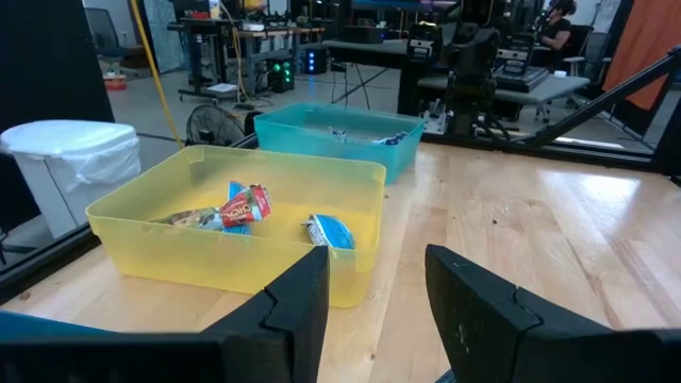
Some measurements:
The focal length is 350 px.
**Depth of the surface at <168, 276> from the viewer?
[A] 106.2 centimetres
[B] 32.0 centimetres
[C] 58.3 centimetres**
B

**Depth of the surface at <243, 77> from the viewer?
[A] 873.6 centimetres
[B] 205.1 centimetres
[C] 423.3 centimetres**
C

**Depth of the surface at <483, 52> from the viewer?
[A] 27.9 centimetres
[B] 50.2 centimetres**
B

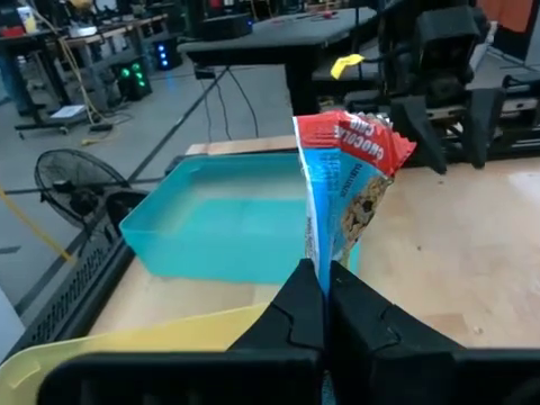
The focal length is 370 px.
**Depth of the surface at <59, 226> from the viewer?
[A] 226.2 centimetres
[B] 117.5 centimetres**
A

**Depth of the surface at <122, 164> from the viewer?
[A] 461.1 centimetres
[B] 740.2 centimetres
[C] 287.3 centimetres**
C

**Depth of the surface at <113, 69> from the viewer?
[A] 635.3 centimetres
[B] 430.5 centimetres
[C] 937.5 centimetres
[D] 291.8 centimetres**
B

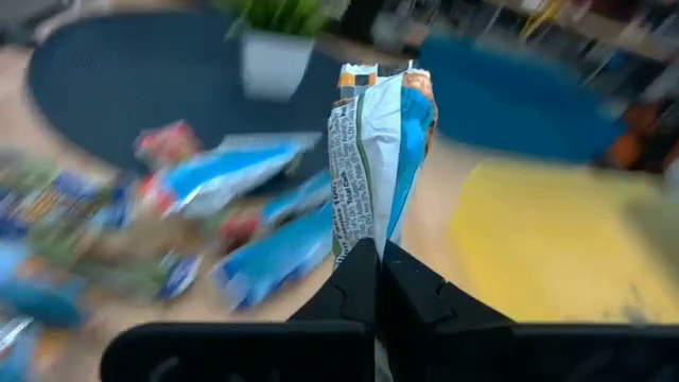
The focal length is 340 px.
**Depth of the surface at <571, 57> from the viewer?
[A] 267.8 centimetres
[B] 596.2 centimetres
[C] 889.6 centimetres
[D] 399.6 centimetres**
D

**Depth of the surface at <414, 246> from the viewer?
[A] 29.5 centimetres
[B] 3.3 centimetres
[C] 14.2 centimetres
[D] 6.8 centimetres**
A

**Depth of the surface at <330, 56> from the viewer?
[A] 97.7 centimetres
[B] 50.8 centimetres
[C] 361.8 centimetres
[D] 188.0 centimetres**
B

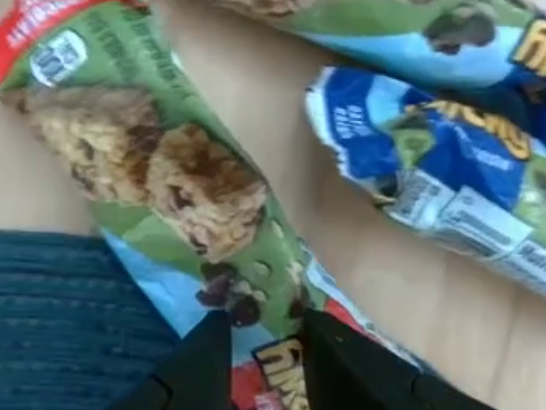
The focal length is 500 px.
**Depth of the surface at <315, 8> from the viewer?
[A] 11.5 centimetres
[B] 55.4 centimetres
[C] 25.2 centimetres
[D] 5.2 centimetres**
A

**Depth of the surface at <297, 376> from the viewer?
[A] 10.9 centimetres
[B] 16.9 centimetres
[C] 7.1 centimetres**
A

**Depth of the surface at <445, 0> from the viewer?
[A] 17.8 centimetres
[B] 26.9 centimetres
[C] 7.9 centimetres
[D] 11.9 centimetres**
D

